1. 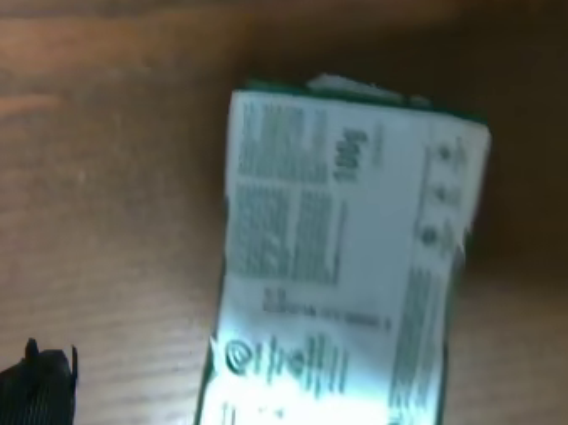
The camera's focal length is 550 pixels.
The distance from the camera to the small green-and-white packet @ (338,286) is 11.6 centimetres.
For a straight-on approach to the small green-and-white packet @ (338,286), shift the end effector 0.1 centimetres left and 0.6 centimetres up.
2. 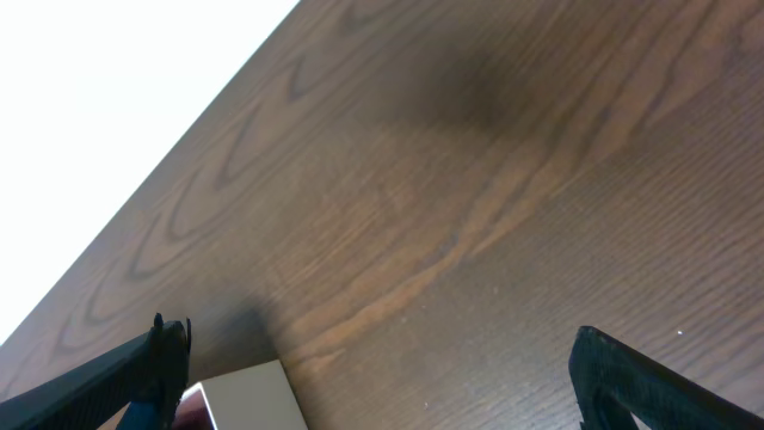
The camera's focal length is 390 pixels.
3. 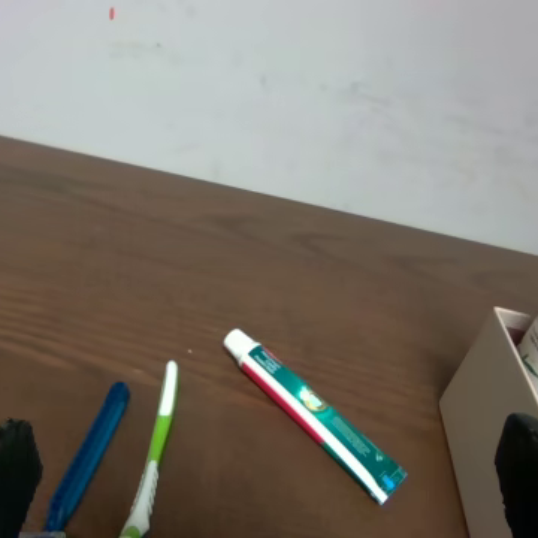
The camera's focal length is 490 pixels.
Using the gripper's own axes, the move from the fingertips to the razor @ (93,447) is 8.8 centimetres left, 12.9 centimetres down and 12.2 centimetres forward.
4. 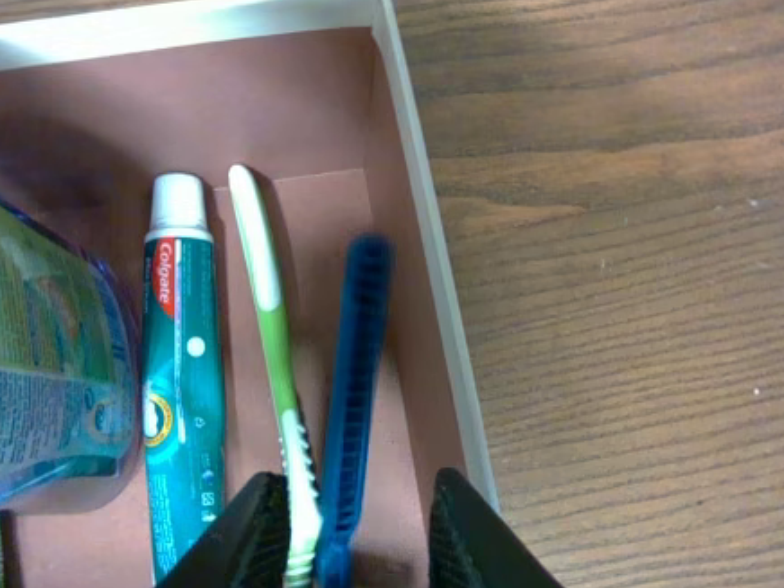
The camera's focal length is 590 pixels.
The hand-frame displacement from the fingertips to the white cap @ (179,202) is 5.2 centimetres left, 1.7 centimetres up and 11.0 centimetres forward.
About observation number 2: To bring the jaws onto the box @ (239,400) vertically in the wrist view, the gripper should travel 19.7 centimetres down.
